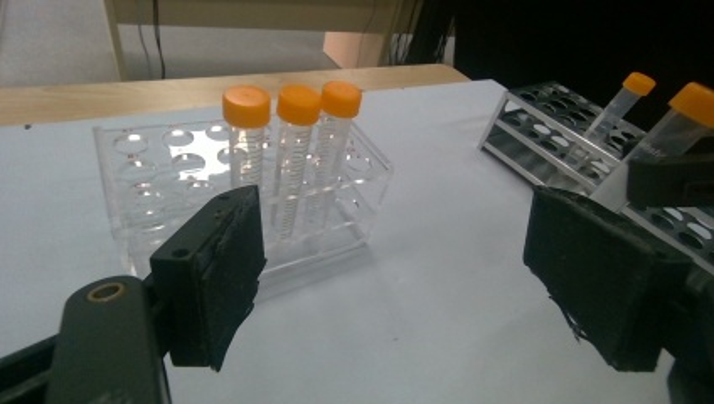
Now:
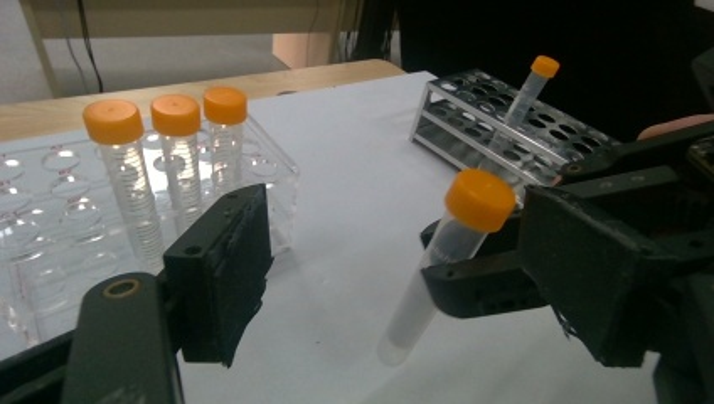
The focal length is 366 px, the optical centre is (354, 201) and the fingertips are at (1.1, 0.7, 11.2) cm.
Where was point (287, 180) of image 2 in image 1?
[378, 177]
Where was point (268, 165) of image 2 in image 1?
[361, 161]
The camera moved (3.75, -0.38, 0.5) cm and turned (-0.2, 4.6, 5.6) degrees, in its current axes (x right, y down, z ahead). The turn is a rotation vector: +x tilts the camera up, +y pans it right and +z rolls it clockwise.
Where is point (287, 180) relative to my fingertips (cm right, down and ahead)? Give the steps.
Match in image 1: (378, 177)
Lens distortion: small
With the camera's turn undone = (378, 177) rotated by (0.2, -4.6, -5.6) degrees = (346, 175)
Parallax in x = 346 − 287 = 59 px
Pixels from centre = 346 − 354 = -8 px
Depth = (focal length × move right − pixels from centre × move ahead) ÷ parallax = (366 × 3.75 − (-8) × 0.5) ÷ 59 = (1372.5 − (-4)) ÷ 59 = 1376.5 ÷ 59 = 23.3 cm
Right of the camera = (x − centre x) × depth ÷ focal length = (287 − 354) × 23.3 ÷ 366 = -4.3 cm
Down from the camera = (y − centre y) × depth ÷ focal length = (180 − 201) × 23.3 ÷ 366 = -1.3 cm
From the fingertips = (right, down, depth) − fingertips = (-4.3, -1.3, 23.3) − (1.1, 0.7, 11.2) = (-5.4, -2.0, 12.1) cm
Between the fingers? no
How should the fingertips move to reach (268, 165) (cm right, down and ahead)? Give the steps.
Match in image 1: (361, 161)
Lens distortion: small
With the camera's turn undone = (361, 161) rotated by (0.2, -4.6, -5.6) degrees = (328, 161)
Parallax in x = 328 − 268 = 60 px
Pixels from centre = 328 − 354 = -26 px
Depth = (focal length × move right − pixels from centre × move ahead) ÷ parallax = (366 × 3.75 − (-26) × 0.5) ÷ 60 = (1372.5 − (-13)) ÷ 60 = 1385.5 ÷ 60 = 23.1 cm
Right of the camera = (x − centre x) × depth ÷ focal length = (268 − 354) × 23.1 ÷ 366 = -5.4 cm
Down from the camera = (y − centre y) × depth ÷ focal length = (165 − 201) × 23.1 ÷ 366 = -2.3 cm
From the fingertips = (right, down, depth) − fingertips = (-5.4, -2.3, 23.1) − (1.1, 0.7, 11.2) = (-6.5, -3.0, 11.9) cm
Between the fingers? no
